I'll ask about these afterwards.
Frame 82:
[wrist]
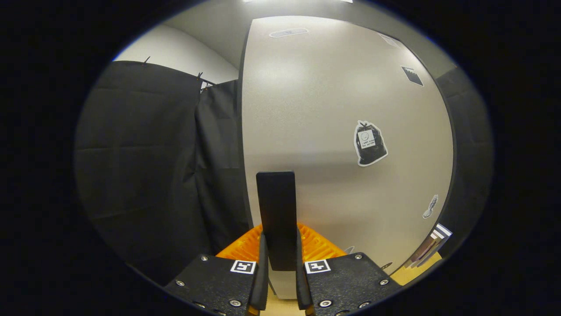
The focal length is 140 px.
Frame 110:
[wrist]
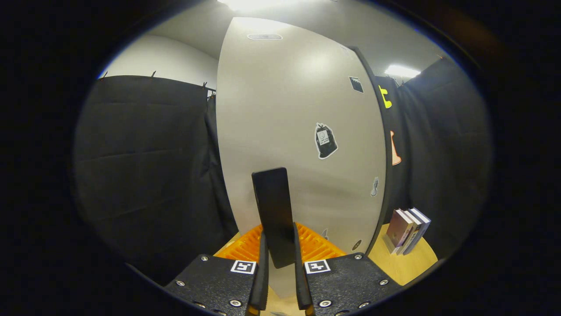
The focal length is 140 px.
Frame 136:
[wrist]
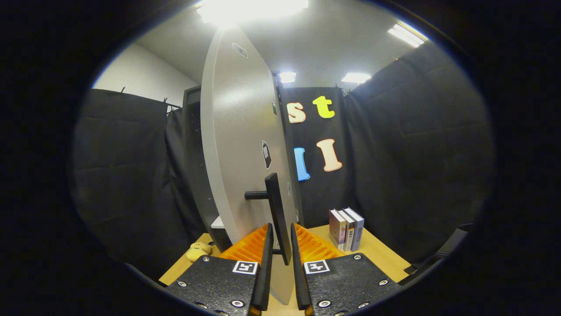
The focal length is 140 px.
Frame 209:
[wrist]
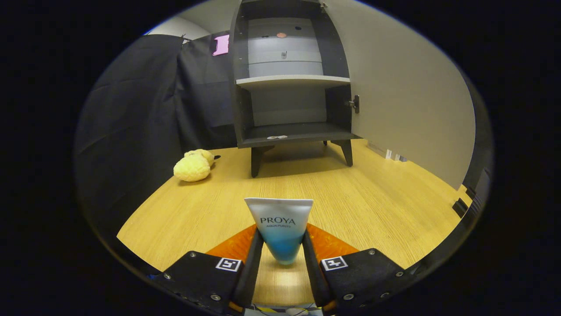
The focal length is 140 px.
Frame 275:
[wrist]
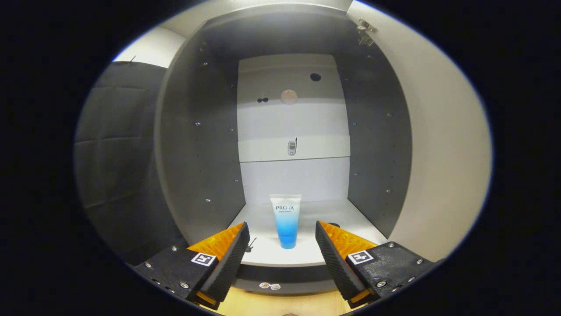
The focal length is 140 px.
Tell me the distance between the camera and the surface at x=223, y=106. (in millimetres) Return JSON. {"answer_mm": 304}
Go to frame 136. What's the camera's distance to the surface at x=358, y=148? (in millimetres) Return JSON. {"answer_mm": 964}
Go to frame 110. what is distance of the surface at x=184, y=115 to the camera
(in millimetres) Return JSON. {"answer_mm": 779}
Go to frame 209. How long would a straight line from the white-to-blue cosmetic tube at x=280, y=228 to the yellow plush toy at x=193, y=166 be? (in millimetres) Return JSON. {"answer_mm": 385}
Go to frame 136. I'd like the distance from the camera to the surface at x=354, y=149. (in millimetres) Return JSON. {"answer_mm": 987}
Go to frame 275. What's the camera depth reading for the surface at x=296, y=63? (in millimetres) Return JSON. {"answer_mm": 364}
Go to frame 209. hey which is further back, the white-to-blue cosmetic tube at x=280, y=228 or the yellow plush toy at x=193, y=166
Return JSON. {"answer": "yellow plush toy"}
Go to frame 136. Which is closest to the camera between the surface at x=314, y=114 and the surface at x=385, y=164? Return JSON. {"answer": "surface at x=385, y=164"}
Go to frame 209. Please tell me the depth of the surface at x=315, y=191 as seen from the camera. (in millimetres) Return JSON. {"answer_mm": 340}
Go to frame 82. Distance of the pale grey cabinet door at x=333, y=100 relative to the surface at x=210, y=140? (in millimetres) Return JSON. {"answer_mm": 851}
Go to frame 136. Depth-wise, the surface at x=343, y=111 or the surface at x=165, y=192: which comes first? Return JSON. {"answer": "surface at x=165, y=192"}
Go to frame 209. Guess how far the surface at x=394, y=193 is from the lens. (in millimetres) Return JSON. {"answer_mm": 286}
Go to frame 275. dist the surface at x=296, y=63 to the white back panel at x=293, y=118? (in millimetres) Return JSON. {"answer_mm": 234}
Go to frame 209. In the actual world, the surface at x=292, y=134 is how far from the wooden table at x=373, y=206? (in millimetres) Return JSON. {"answer_mm": 302}
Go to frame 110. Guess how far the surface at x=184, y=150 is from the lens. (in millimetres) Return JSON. {"answer_mm": 783}
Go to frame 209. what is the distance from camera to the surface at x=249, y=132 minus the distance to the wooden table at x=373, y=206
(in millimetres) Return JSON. {"answer_mm": 195}
